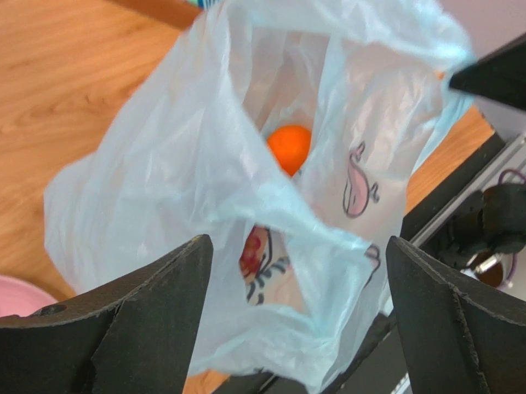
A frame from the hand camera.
TCP approach offset of the pink plate at x=2, y=296:
6 cm.
measured depth of the plastic bag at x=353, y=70:
32 cm.
required lateral move for the plastic bag:
Right.
